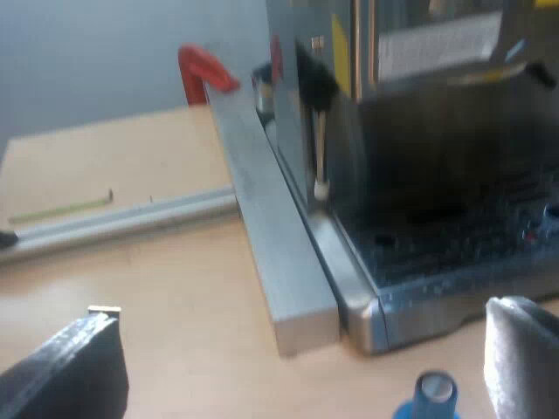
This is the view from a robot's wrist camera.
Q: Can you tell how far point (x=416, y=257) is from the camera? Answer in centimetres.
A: That's 42.1 centimetres.
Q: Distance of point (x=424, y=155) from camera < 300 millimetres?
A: no
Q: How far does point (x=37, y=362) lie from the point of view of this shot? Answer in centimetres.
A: Maybe 9.2 centimetres.
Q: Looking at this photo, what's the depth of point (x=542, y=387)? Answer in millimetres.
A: I'd say 96 millimetres.
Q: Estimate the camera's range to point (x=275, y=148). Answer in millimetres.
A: Looks like 570 millimetres.
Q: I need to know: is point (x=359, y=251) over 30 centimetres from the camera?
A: yes
